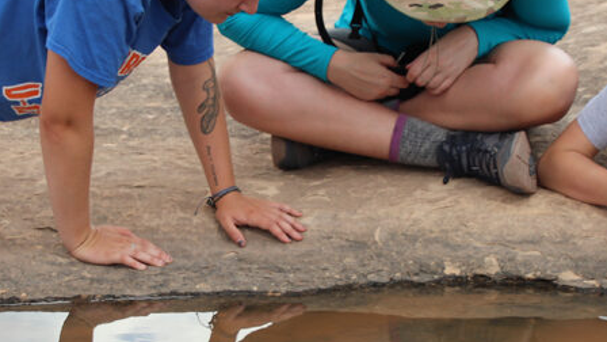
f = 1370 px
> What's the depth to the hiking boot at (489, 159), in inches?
98.8 in
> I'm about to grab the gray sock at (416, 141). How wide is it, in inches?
3.5 in
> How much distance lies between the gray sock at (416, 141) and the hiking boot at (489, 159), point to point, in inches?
6.1 in
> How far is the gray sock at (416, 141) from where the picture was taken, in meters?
2.589 m
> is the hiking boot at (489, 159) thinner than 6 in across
Yes
